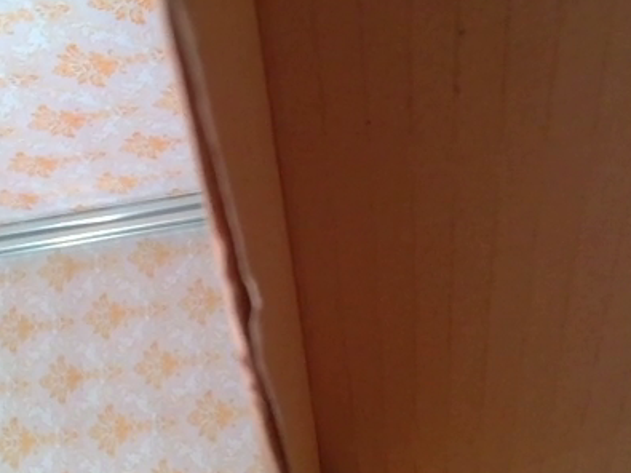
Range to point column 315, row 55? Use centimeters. around 6.3 cm
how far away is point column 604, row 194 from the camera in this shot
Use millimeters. around 72 mm
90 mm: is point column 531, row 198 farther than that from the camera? no
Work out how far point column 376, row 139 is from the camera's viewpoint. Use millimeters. around 67 mm
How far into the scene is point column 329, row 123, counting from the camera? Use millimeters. around 66 mm
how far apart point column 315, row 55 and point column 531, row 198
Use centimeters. around 3.0 cm
